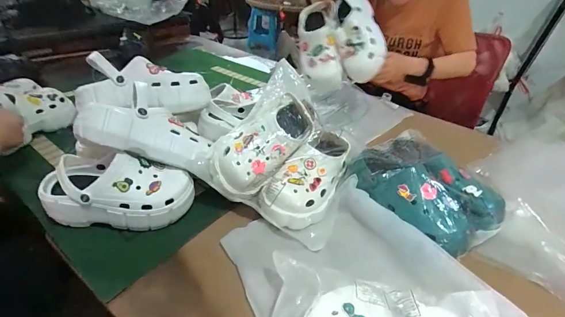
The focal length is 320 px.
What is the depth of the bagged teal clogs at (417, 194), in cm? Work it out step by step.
Endpoints: (368, 148), (492, 236)
True size ≈ 28.4 cm
Apparent size = √((492 − 368)² + (236 − 148)²) = 152 px
Distance = focal length × true size / apparent size = 320 × 28.4 / 152 = 59.8 cm
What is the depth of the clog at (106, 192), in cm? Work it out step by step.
Endpoints: (38, 186), (194, 196)
True size ≈ 28.6 cm
Apparent size = √((194 − 38)² + (196 − 186)²) = 156 px
Distance = focal length × true size / apparent size = 320 × 28.6 / 156 = 58.7 cm
